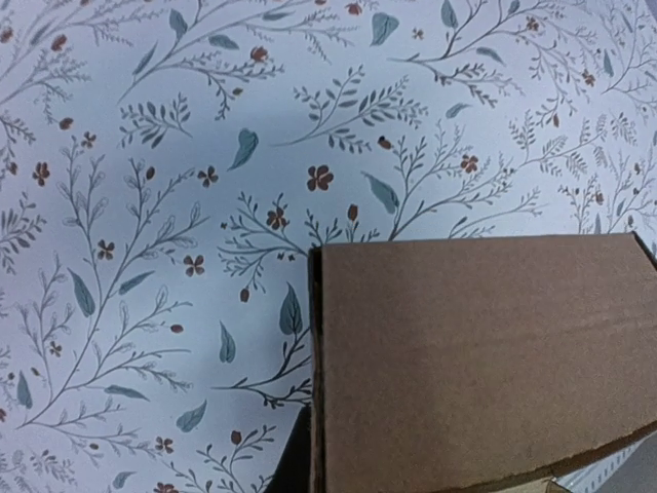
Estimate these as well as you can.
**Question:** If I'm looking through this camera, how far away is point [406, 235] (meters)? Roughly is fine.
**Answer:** ~0.22m.

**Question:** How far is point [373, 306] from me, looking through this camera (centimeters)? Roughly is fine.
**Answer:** ~7cm.

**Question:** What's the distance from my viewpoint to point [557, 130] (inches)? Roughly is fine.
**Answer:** ~9in.

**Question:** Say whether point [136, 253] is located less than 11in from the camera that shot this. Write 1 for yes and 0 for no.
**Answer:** 1

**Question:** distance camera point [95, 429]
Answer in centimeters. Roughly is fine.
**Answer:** ~19cm.

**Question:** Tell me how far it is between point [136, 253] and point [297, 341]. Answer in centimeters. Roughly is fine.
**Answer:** ~12cm.

